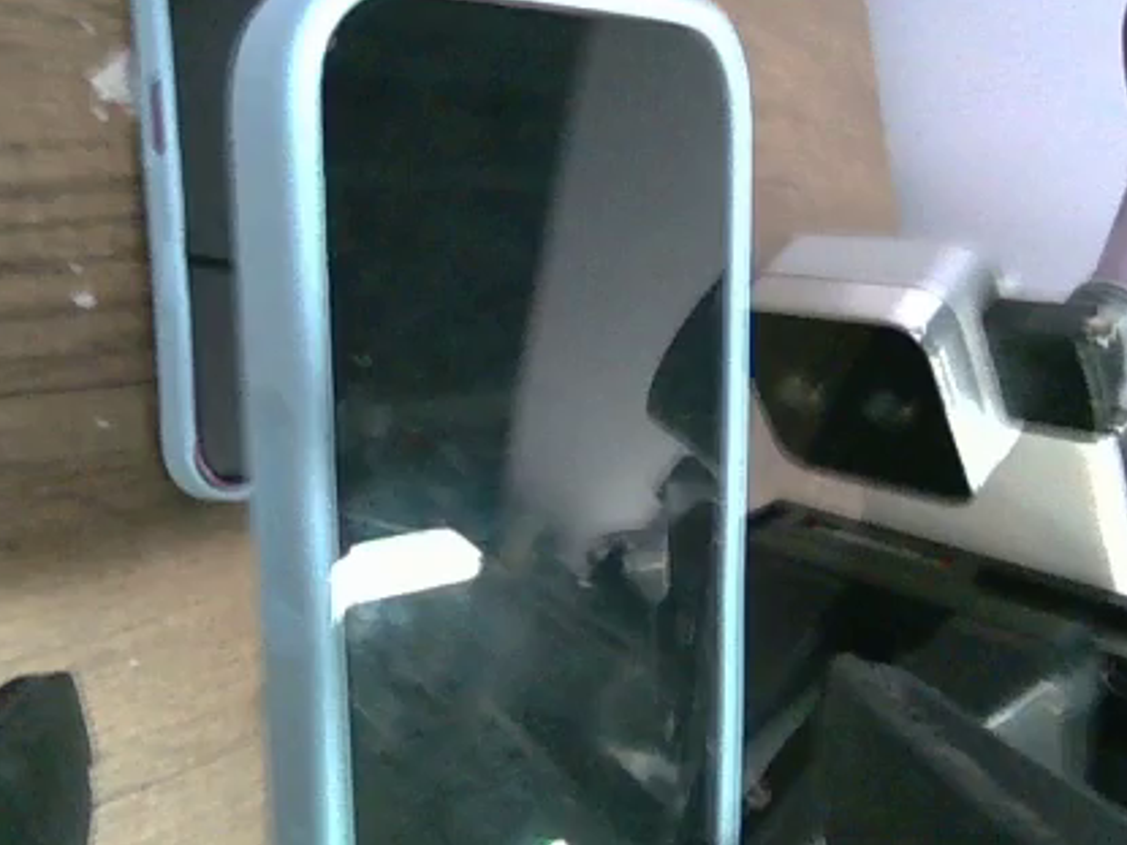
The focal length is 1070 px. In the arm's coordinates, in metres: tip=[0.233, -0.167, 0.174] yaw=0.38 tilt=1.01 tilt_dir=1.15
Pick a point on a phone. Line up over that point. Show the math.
Phone: at (492, 156)
Going straight down, the gripper lands at: (341, 716)
Gap right in the picture ≈ 0.008 m
Gap up in the picture ≈ 0.057 m
Picture right, in the arm's axes = (cos(yaw), sin(yaw)) = (cos(0.38), sin(0.38)) = (0.929, 0.371)
Picture up, in the arm's axes = (-sin(yaw), cos(yaw)) = (-0.371, 0.929)
Move = gap right × picture right + gap up × picture up = 0.008 × (0.929, 0.371) + 0.057 × (-0.371, 0.929) = (-0.014, 0.056) m
Goal = tip + move = (0.233, -0.167) + (-0.014, 0.056) = (0.219, -0.111) m
Length of the move = √((-0.014)² + 0.056²) = 0.058 m
Lined up to begin with (within 0.02 m)? 0.058 ≥ 0.02, so no
